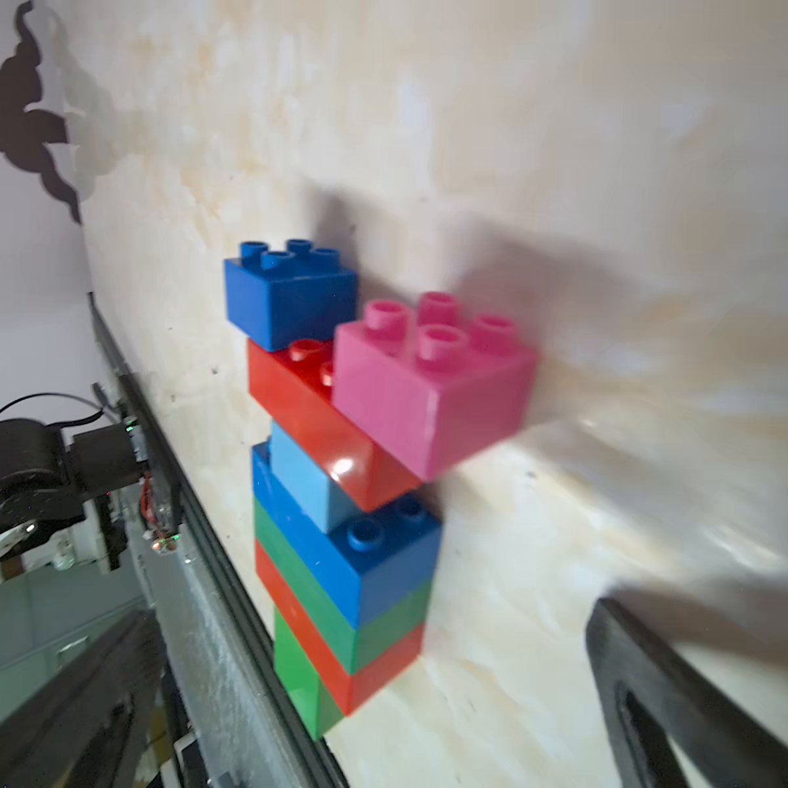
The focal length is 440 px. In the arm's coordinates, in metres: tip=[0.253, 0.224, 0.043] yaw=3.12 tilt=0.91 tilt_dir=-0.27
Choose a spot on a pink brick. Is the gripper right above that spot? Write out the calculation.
Pink brick: at (435, 375)
Where the gripper would land: (491, 556)
Gap right in the picture ≈ 0.006 m (measured in the arm's xy plane; from this camera angle, the point appears left of the landing spot)
Gap up in the picture ≈ 0.054 m
Picture right, in the arm's axes = (cos(yaw), sin(yaw)) = (cos(3.12), sin(3.12)) = (-1.000, 0.022)
Picture up, in the arm's axes = (-sin(yaw), cos(yaw)) = (-0.022, -1.000)
Move = gap right * picture right + gap up * picture up = 0.006 * (-1.000, 0.022) + 0.054 * (-0.022, -1.000) = (-0.007, -0.054) m
New position = tip + move = (0.253, 0.224) + (-0.007, -0.054) = (0.246, 0.170) m
Distance to move = sqrt((-0.007)^2 + (-0.054)^2) = 0.054 m
Lined up (within 0.02 m)? 0.054 >= 0.02, so no
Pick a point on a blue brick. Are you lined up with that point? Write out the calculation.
Blue brick: at (290, 291)
Where the gripper would land: (491, 556)
Gap right in the picture ≈ -0.051 m
Gap up in the picture ≈ 0.064 m
Picture right, in the arm's axes = (cos(yaw), sin(yaw)) = (cos(3.12), sin(3.12)) = (-1.000, 0.022)
Picture up, in the arm's axes = (-sin(yaw), cos(yaw)) = (-0.022, -1.000)
Move = gap right * picture right + gap up * picture up = -0.051 * (-1.000, 0.022) + 0.064 * (-0.022, -1.000) = (0.050, -0.065) m
New position = tip + move = (0.253, 0.224) + (0.050, -0.065) = (0.303, 0.159) m
Distance to move = sqrt(0.050^2 + (-0.065)^2) = 0.082 m
Lined up (within 0.02 m)? 0.082 >= 0.02, so no
